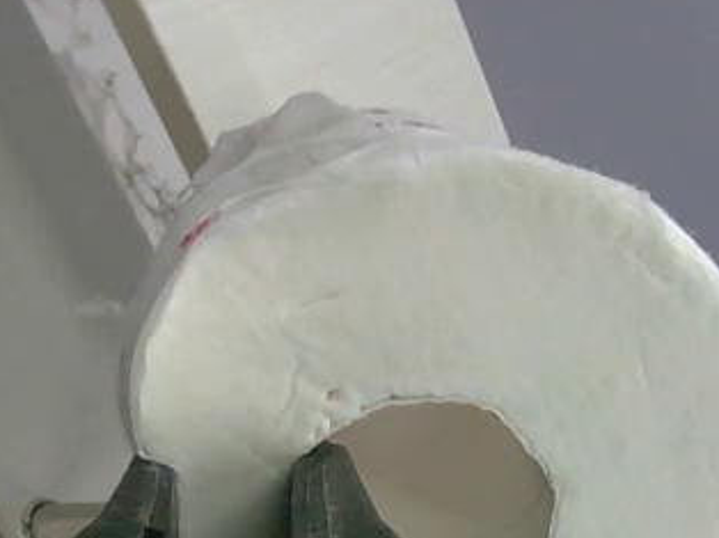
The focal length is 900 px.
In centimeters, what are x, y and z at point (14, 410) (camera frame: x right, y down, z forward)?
(-20.8, 8.5, 52.5)

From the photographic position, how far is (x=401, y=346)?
0.439ft

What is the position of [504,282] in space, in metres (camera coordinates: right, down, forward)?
(0.021, 0.002, 0.133)

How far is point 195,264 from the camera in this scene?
0.413 feet

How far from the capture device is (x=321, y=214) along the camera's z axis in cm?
12.6

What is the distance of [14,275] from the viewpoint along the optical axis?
21.43 inches

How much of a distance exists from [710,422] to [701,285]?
0.075 ft

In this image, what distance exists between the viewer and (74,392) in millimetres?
560

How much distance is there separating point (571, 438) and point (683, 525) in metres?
0.025

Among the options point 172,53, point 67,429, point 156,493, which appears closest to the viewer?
point 156,493

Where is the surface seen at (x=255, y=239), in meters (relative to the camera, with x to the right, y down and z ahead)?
(-0.015, -0.004, 0.126)

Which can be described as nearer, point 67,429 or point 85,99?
point 67,429

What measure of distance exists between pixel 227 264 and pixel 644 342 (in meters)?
0.064

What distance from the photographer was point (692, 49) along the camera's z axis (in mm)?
632

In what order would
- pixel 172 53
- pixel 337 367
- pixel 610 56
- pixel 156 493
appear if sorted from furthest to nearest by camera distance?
pixel 610 56, pixel 172 53, pixel 337 367, pixel 156 493

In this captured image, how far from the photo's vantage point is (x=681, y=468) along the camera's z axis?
0.146m

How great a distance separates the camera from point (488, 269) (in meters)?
0.131

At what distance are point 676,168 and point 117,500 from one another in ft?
2.071

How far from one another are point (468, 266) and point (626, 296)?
0.025 metres

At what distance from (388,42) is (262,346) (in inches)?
11.21

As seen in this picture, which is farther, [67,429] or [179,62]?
[67,429]

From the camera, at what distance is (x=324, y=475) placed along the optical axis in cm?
11.9

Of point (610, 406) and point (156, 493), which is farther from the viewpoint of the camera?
point (610, 406)
